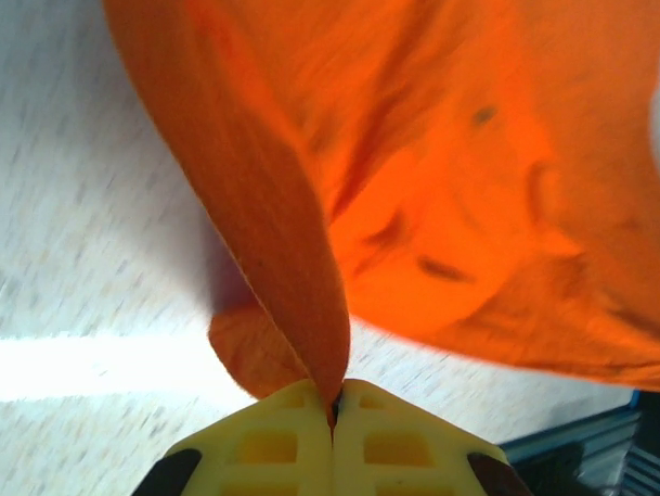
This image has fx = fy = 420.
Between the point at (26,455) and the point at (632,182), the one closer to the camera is the point at (26,455).
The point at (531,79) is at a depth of 323 millimeters.
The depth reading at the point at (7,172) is 155 millimeters.
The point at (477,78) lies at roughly 283 millimeters from the camera.
